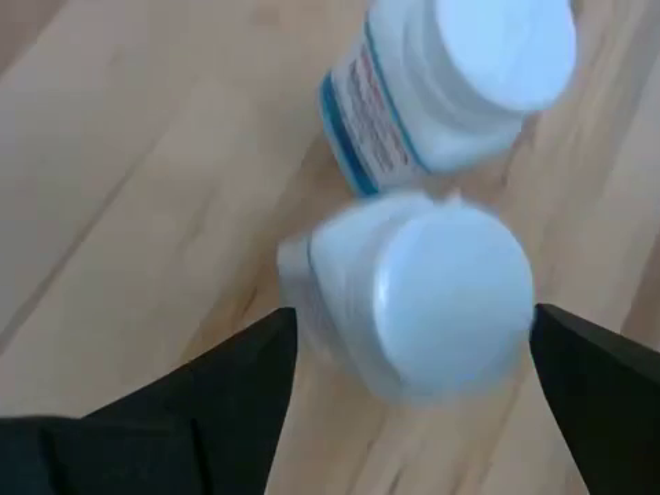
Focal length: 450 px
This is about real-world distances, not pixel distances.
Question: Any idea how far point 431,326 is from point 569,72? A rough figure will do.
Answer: 0.07 m

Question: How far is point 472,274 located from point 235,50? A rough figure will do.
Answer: 0.12 m

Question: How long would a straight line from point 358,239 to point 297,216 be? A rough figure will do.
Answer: 0.07 m

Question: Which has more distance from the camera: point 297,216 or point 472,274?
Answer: point 297,216

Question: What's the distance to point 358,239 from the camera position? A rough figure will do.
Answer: 0.09 m

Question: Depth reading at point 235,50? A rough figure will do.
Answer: 0.16 m

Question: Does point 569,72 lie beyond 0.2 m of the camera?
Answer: nope

